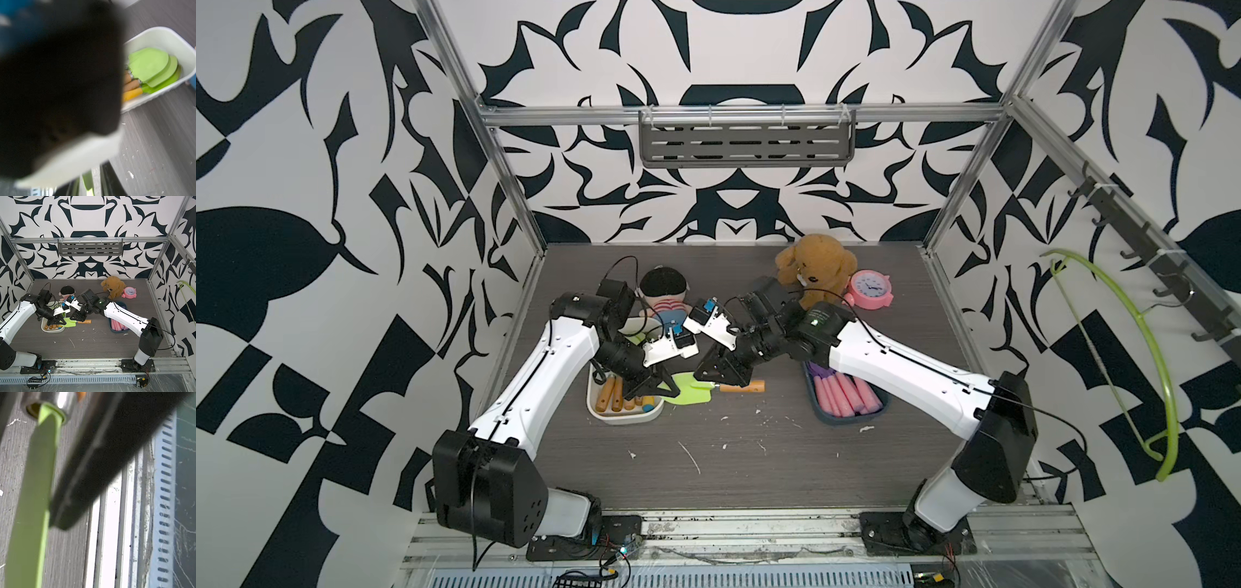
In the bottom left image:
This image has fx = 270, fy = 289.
depth of the spot at <105, 513> ... 35 cm.
estimated depth of the spot at <147, 491> ... 40 cm.
nearest pick (the spot at <86, 583>, the spot at <126, 512>) ... The spot at <86, 583>.
camera-nearest of the spot at <37, 418> and the spot at <115, 544> ... The spot at <37, 418>.
